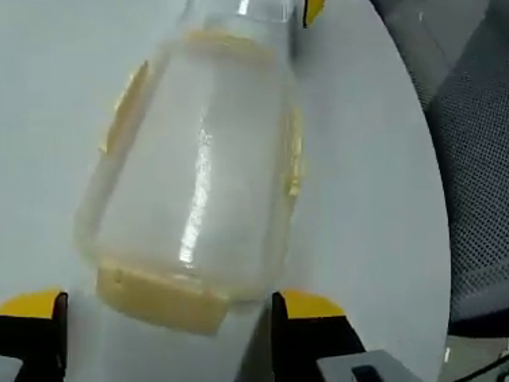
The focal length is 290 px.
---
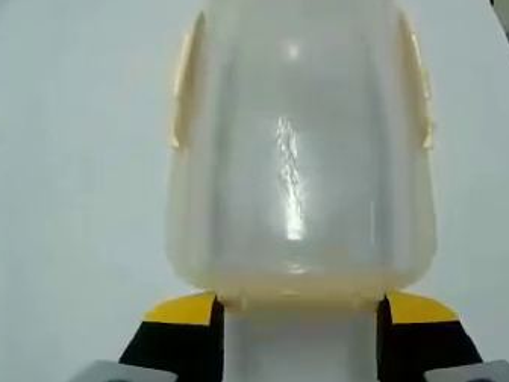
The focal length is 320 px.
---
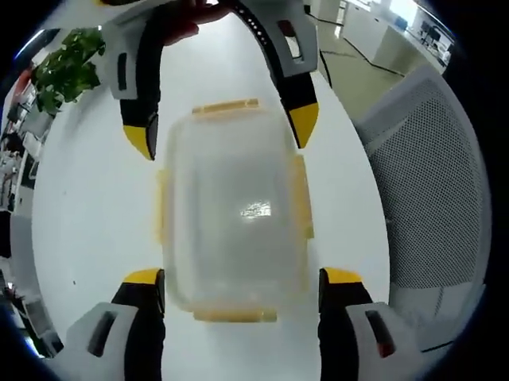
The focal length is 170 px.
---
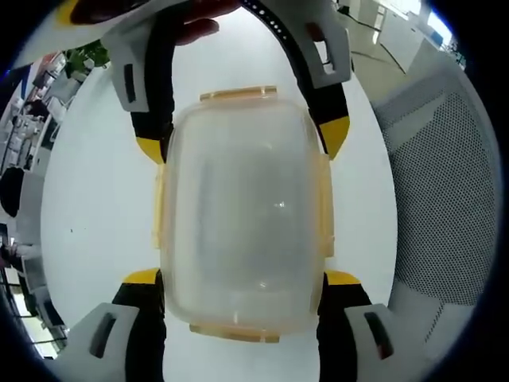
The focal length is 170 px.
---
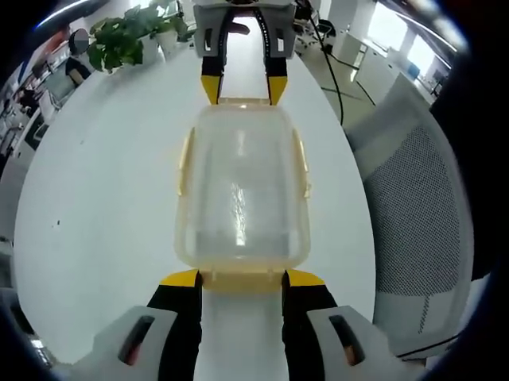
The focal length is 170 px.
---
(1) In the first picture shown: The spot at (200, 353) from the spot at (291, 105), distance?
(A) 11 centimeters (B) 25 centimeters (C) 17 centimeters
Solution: (C)
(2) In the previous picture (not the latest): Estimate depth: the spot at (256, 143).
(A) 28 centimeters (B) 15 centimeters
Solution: (B)
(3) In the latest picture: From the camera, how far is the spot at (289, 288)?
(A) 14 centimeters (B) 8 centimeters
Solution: (B)
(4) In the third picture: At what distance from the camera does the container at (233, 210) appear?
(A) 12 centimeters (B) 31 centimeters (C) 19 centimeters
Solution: (C)
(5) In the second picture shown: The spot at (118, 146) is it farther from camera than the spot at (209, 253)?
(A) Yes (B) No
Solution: (A)
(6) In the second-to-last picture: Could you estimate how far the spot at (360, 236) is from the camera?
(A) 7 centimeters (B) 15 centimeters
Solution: (B)
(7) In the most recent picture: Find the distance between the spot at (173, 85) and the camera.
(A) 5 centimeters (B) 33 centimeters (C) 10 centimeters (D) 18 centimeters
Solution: (B)
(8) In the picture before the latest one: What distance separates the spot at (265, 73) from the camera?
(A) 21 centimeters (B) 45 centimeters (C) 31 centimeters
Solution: (A)
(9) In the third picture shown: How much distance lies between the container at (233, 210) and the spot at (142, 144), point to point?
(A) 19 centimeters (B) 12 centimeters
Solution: (B)
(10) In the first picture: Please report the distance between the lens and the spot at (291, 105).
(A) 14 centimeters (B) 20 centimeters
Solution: (B)
